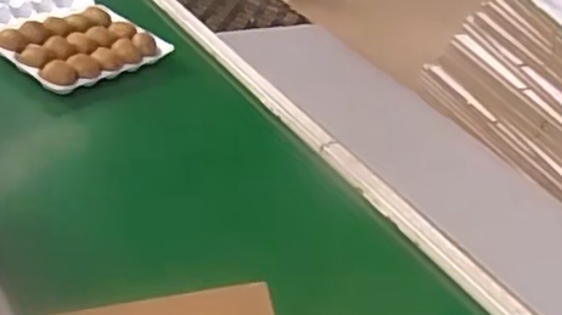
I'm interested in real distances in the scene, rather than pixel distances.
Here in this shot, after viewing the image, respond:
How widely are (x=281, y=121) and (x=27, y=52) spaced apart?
380mm

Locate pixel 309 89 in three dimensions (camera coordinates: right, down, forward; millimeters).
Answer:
(48, -115, 1228)

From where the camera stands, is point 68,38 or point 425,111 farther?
point 425,111

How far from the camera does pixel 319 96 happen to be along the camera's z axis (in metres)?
1.226

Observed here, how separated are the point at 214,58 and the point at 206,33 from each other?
0.248 feet

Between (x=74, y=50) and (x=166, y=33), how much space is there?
0.164 metres

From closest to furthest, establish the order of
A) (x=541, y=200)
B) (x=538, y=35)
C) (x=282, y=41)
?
(x=541, y=200) → (x=538, y=35) → (x=282, y=41)

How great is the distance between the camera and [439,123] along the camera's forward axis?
117.0cm

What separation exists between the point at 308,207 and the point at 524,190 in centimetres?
28.3

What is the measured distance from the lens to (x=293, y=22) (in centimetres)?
128.7

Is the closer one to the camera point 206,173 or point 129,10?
point 206,173

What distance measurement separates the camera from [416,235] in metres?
0.919

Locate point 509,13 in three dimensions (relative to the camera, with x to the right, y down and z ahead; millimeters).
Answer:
(353, -223, 1155)

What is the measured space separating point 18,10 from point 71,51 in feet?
0.568

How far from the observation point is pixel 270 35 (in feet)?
4.069

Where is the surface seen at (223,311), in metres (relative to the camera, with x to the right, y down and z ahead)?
(-0.038, 0.101, 0.474)

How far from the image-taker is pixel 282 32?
1.250 meters

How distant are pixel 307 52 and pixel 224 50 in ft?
0.508

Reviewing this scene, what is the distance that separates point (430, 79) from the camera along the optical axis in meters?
1.192

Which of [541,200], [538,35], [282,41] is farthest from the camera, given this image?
[282,41]

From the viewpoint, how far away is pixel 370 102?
47.79 inches

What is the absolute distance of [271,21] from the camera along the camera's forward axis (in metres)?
1.293
